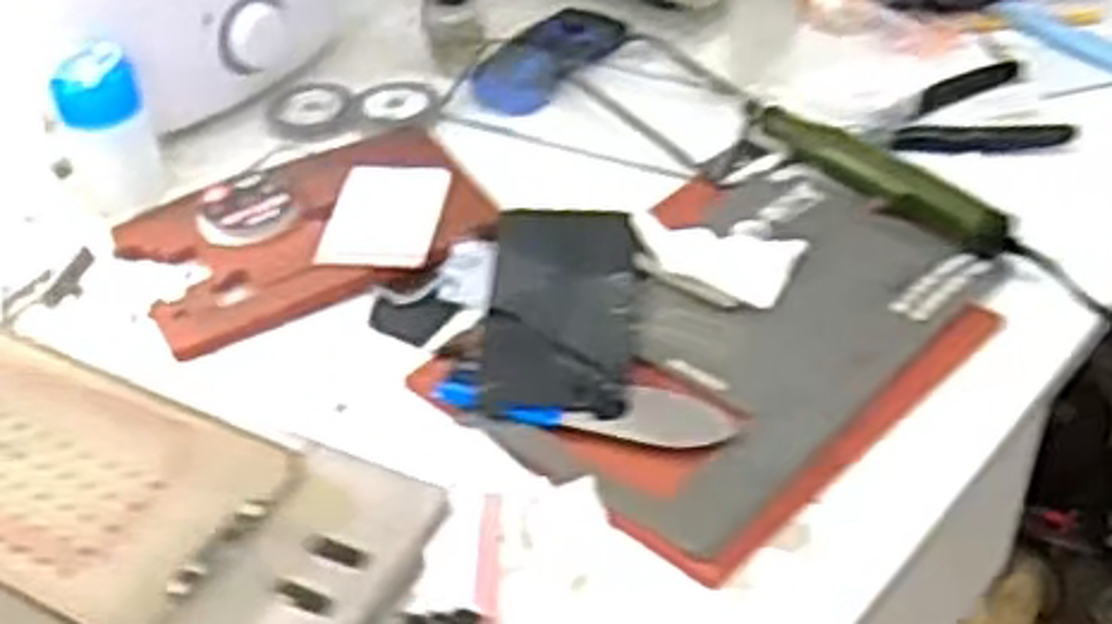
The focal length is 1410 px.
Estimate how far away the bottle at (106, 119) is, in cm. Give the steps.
Opposite edges: (78, 48), (131, 216)
Actual size ≈ 8.6 cm
Size in pixels = √((131 - 78)² + (216 - 48)²) = 176 px
Depth = focal length × actual size / size in pixels = 1410 × 8.6 / 176 = 68.9 cm
